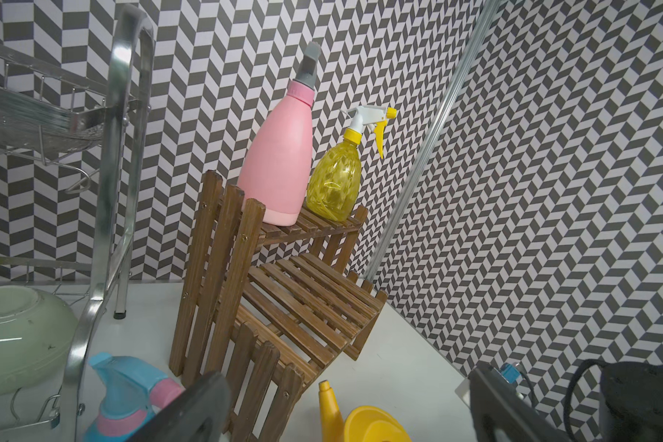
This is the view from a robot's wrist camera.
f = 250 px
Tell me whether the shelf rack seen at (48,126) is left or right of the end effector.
left

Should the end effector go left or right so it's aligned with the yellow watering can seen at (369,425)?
right

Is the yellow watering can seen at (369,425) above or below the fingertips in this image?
below

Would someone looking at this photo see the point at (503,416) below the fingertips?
yes

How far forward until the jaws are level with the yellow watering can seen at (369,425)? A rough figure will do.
10 centimetres

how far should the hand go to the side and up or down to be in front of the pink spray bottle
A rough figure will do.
left: 6 centimetres; up: 1 centimetre

